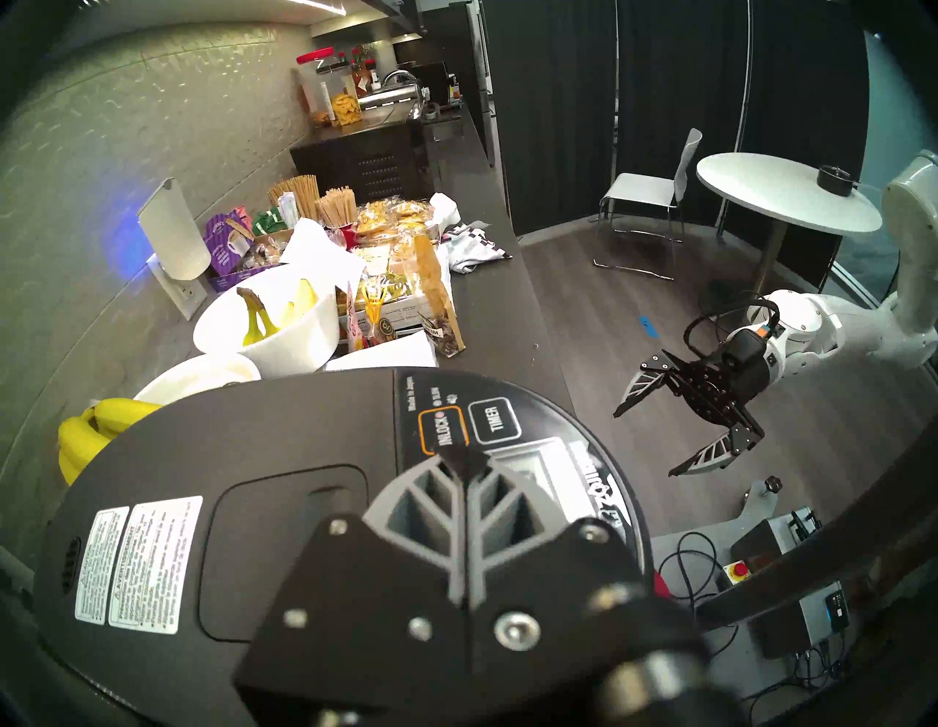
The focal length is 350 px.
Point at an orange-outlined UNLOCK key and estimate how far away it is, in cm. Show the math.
Position in the image: (441, 422)
Edge pixels: (420, 434), (466, 424)
Size in pixels = √((466 - 420)² + (434 - 424)²) = 47 px
Real size ≈ 1.9 cm
Distance = focal length · real size / size in pixels = 350 · 1.9 / 47 = 14.1 cm
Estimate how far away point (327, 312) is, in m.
0.51
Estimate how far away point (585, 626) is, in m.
0.05
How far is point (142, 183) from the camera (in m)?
0.45
